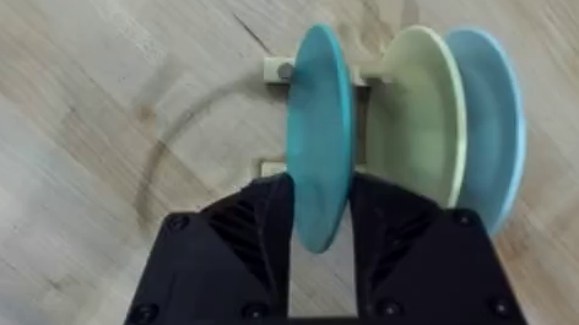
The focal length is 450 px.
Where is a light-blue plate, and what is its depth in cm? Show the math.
Position in the image: (491, 87)
Edges: (481, 31), (496, 231)
Apparent span = sqrt((496 - 481)**2 + (231 - 31)**2) = 201 px
True span ~ 9.1 cm
Distance from the camera = focal length * true span / apparent span = 450 * 9.1 / 201 = 20.4 cm
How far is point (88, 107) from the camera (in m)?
0.282
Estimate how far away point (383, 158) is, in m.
0.259
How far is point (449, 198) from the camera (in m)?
0.184
